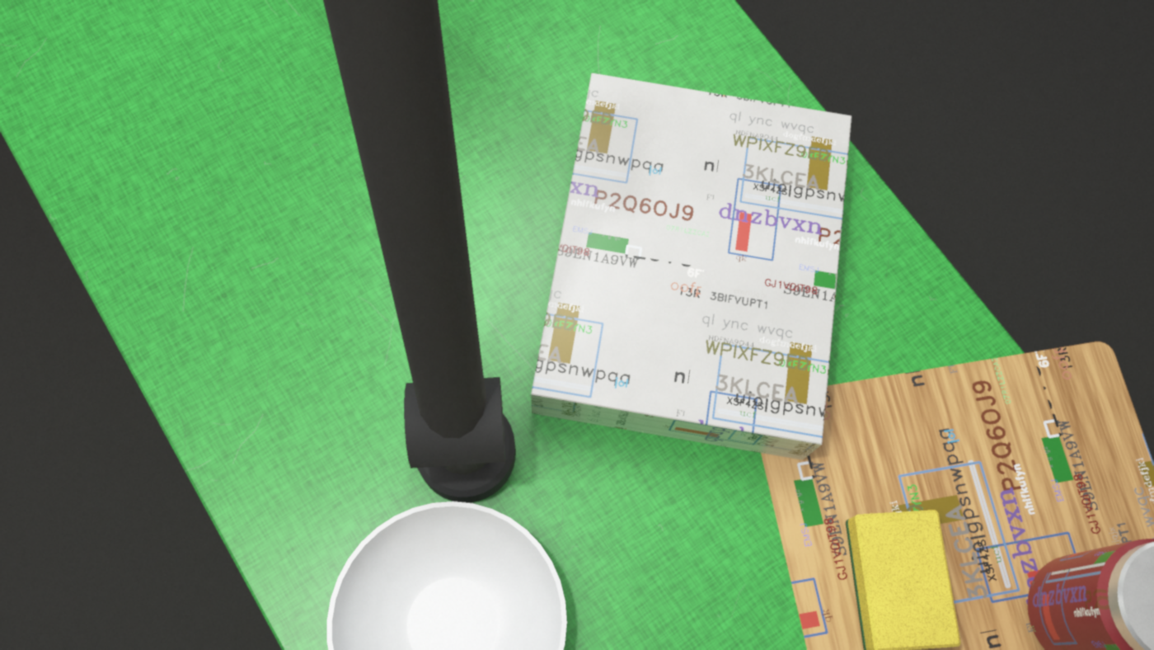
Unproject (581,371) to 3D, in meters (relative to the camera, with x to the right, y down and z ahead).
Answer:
(0.003, 0.033, 0.717)

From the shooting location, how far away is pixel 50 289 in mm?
1451

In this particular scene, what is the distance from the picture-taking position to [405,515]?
0.69m

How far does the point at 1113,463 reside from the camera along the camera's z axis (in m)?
0.77

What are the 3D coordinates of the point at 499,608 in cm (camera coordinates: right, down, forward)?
(-5.4, 19.9, 71.4)

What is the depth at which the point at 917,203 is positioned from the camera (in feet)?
5.07

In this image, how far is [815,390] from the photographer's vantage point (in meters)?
0.72

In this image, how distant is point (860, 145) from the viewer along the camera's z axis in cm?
157.3

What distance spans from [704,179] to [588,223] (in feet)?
0.31

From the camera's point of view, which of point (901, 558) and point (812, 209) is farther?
point (812, 209)

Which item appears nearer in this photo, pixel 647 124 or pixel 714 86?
pixel 647 124

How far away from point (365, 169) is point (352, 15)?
0.294ft

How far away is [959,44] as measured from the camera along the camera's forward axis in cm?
163.8

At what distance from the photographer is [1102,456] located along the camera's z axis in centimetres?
76.9

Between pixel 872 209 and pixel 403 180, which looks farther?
pixel 872 209

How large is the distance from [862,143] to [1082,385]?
2.807ft

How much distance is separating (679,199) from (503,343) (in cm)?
17.4

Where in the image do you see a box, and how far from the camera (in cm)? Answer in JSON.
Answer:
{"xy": [696, 269], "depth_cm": 74.5}
